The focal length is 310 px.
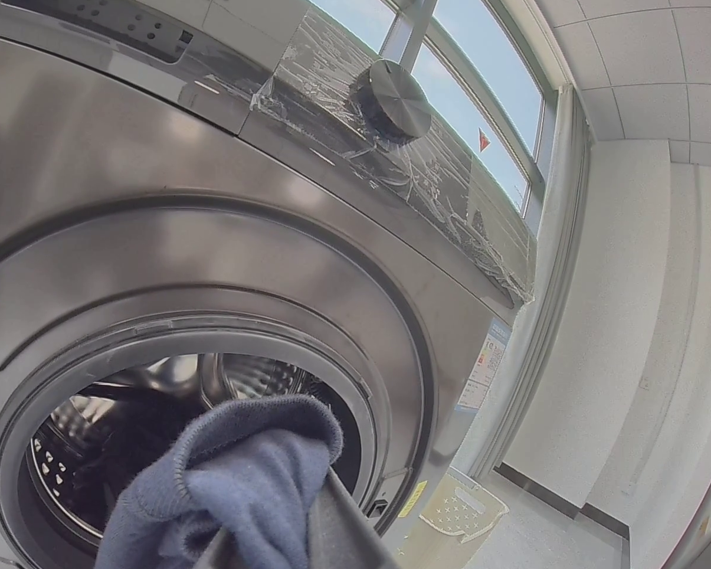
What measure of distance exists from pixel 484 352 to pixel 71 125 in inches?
15.50

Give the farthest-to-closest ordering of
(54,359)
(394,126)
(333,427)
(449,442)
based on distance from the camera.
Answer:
1. (449,442)
2. (394,126)
3. (54,359)
4. (333,427)

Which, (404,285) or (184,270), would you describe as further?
(404,285)

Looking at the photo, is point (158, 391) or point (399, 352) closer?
point (399, 352)

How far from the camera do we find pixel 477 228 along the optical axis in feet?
0.887

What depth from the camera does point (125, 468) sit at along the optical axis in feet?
0.965

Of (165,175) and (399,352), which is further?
(399,352)

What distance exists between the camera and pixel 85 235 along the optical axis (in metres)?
0.113

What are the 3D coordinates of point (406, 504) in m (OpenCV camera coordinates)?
(0.070, 0.253, 0.311)

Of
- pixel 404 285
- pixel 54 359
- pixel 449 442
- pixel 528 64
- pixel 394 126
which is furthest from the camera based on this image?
pixel 528 64

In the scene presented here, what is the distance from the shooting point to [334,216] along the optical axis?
0.627 feet

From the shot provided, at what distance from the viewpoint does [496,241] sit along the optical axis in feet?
0.973

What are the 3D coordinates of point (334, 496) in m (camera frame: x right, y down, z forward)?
(-0.003, 0.050, 0.063)

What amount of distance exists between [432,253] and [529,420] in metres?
2.396

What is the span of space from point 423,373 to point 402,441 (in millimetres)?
77

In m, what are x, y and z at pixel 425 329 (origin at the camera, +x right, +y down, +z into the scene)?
(0.060, 0.038, 0.263)

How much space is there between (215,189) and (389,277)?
134 mm

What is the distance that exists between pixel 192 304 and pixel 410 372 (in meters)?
0.195

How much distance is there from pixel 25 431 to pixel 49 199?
0.133 m

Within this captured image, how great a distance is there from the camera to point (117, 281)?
12.8cm

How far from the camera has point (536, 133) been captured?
2.059 meters

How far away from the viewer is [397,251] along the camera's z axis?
0.226 meters

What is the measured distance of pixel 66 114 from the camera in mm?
93
